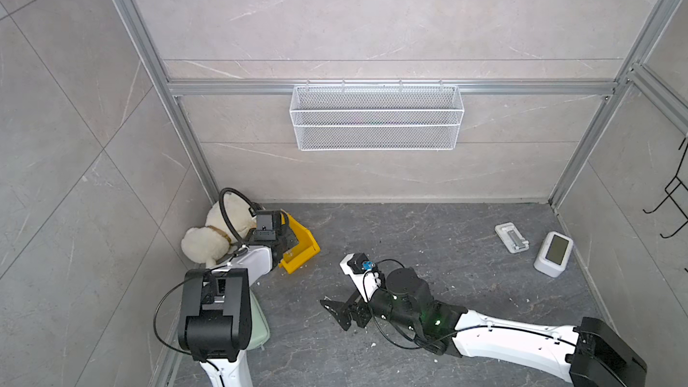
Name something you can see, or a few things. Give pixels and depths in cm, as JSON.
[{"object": "white wire mesh basket", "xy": [327, 121], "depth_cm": 90.5}]
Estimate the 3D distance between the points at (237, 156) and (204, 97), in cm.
19.9
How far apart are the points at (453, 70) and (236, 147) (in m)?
0.677
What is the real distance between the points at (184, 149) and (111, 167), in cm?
31.4
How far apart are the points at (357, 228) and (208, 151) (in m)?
0.531
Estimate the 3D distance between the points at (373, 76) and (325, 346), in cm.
71.5
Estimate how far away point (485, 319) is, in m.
0.571
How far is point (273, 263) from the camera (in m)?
0.765
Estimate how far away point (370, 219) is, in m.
1.186
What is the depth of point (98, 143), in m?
0.726
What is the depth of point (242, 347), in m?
0.545
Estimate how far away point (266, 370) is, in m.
0.870
